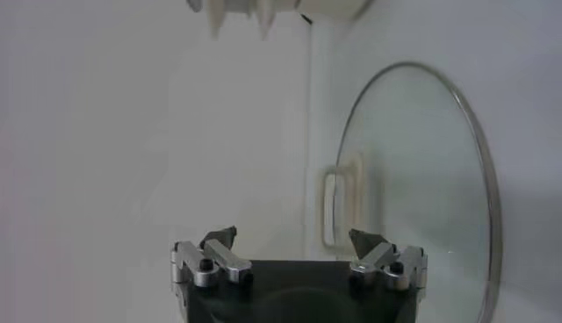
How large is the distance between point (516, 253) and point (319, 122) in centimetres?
43.0

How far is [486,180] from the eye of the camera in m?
0.18

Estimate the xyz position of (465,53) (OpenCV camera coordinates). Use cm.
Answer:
(12.8, -7.6, 19.9)

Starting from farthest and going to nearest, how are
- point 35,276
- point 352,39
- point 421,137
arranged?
point 35,276 > point 352,39 > point 421,137

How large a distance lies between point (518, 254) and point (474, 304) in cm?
4.7

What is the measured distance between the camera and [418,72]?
0.826ft

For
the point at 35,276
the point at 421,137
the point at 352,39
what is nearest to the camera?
the point at 421,137

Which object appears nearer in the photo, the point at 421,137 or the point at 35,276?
the point at 421,137

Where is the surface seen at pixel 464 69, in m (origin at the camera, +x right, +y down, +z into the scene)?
(0.127, -0.065, 0.200)

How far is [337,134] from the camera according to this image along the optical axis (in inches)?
18.00

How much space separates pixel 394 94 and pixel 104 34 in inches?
24.84

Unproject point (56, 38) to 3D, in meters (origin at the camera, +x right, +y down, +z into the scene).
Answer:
(-0.475, -0.262, 0.602)

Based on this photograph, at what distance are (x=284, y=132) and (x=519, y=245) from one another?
538mm

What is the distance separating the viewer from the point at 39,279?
569 millimetres

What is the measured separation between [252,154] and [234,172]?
5.8 cm

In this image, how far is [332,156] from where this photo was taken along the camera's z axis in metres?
0.48

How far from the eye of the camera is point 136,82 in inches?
24.52

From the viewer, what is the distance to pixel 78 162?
1.951ft

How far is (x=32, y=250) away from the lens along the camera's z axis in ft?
1.87

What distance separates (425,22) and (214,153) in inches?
19.37

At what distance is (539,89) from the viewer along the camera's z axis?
150 mm

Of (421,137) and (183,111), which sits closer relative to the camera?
(421,137)

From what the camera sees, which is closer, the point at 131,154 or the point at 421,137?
the point at 421,137
